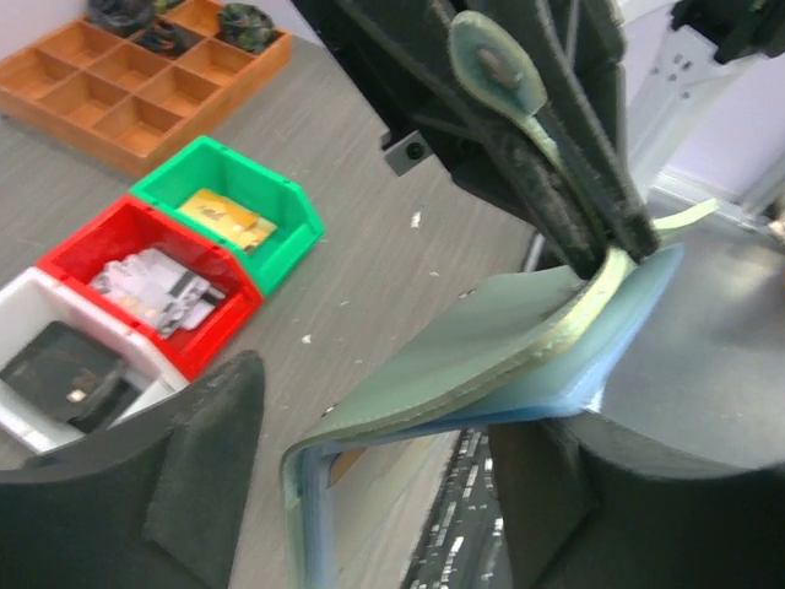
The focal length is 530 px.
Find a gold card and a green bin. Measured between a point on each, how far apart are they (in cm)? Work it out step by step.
Gold card: pixel (221, 216), depth ≈ 64.3 cm
Green bin: pixel (265, 183), depth ≈ 61.9 cm
Offset across the image ≈ 6.8 cm
Depth offset = 64.3 - 61.9 = 2.4 cm
Distance = sqrt(offset across the image^2 + depth offset^2) = sqrt(6.8^2 + 2.4^2) = 7.2 cm
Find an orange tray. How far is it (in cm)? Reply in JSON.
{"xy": [124, 104], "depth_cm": 70.2}
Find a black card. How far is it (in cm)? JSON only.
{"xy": [63, 368], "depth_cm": 49.8}
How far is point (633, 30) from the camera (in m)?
0.721
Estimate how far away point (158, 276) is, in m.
0.572
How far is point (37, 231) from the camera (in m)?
0.613
